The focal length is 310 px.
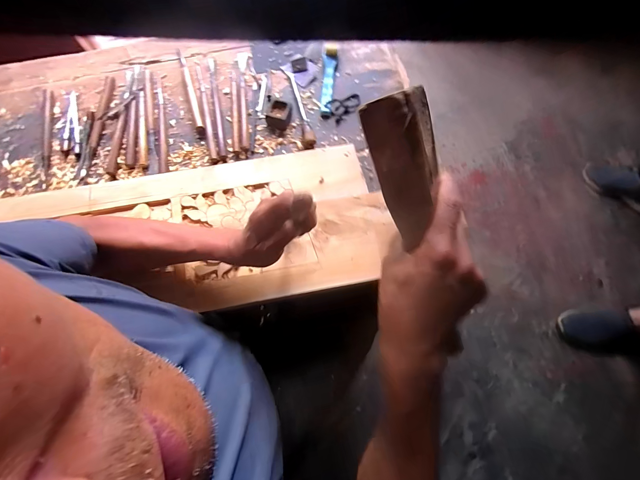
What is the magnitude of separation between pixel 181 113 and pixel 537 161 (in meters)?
1.229

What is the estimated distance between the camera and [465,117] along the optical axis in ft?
3.898

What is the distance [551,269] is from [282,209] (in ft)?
3.554

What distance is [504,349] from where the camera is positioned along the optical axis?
3.197 feet

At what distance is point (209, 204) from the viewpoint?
537 millimetres

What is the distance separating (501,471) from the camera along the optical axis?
33.50 inches

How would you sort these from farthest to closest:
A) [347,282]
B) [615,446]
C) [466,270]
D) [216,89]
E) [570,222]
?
1. [570,222]
2. [615,446]
3. [216,89]
4. [347,282]
5. [466,270]

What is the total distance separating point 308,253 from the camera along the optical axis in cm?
50.9

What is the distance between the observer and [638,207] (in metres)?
1.049

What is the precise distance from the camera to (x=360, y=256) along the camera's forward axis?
50.9cm

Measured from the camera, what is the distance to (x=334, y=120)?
65.1cm

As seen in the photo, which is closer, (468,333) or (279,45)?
(279,45)

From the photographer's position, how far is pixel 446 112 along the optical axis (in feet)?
3.879

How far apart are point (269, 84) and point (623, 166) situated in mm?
1317

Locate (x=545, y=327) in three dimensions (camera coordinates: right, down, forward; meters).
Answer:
(0.727, 0.284, 0.987)

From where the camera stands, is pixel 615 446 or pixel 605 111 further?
pixel 605 111

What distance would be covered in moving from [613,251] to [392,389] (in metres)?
1.245

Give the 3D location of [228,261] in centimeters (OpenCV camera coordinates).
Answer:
(-12.6, 3.0, 42.1)

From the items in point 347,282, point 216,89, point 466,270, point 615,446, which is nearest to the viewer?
point 466,270

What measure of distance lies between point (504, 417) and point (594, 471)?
0.948 ft

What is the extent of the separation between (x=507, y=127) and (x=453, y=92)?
24.9 cm

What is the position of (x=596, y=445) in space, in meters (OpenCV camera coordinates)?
(0.836, 0.622, 0.925)

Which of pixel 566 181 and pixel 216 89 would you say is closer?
pixel 216 89
